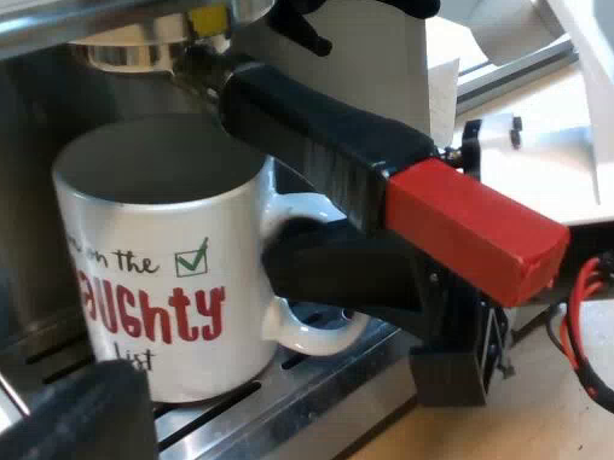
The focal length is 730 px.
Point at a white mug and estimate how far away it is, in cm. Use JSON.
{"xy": [161, 266], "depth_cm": 27.0}
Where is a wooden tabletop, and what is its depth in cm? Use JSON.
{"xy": [523, 447], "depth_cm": 36.4}
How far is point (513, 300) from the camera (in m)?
0.176
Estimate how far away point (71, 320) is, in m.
0.345
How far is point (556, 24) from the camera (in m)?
0.234
